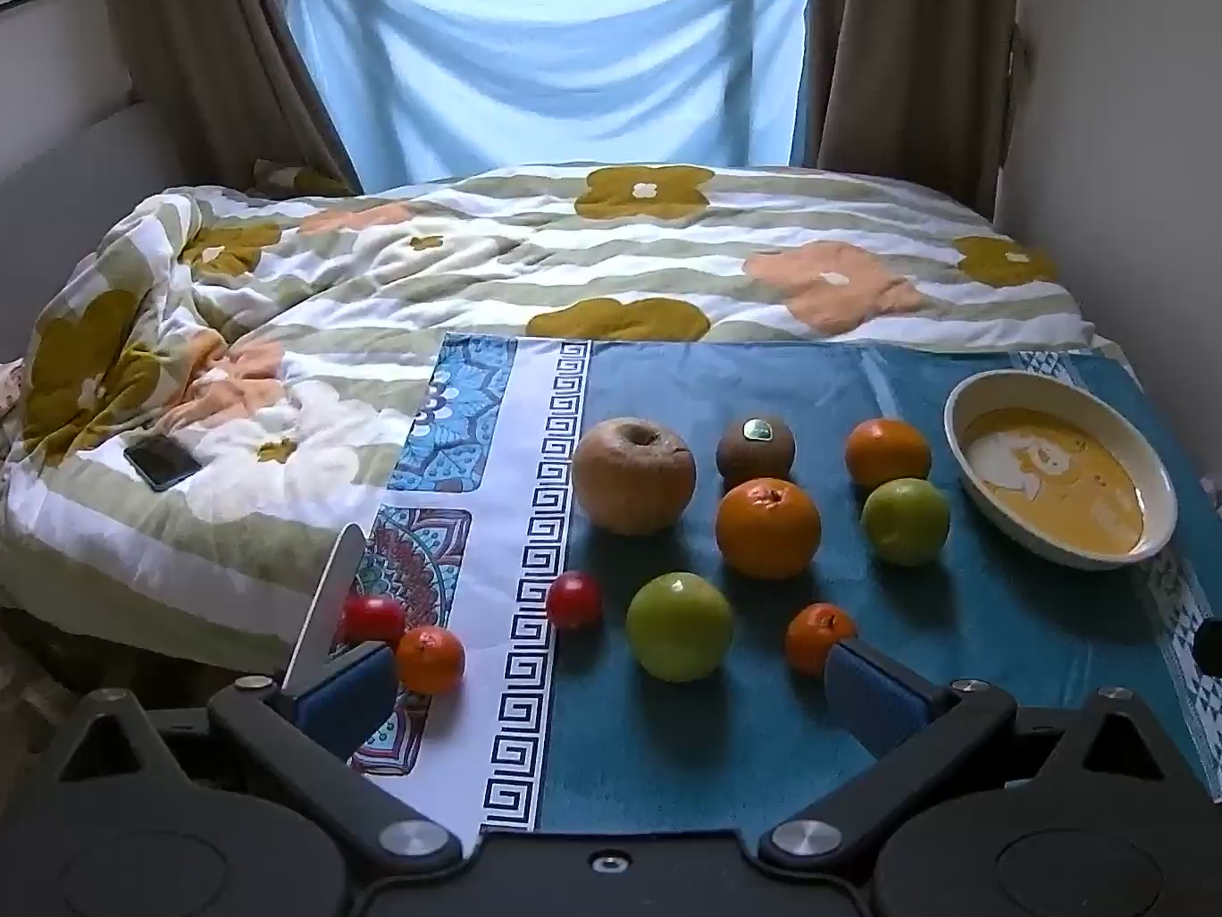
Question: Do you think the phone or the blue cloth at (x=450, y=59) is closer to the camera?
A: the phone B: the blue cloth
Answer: A: the phone

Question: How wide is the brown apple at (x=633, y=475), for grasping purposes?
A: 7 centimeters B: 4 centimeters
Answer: A: 7 centimeters

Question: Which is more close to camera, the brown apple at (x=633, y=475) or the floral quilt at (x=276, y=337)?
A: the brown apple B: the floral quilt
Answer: A: the brown apple

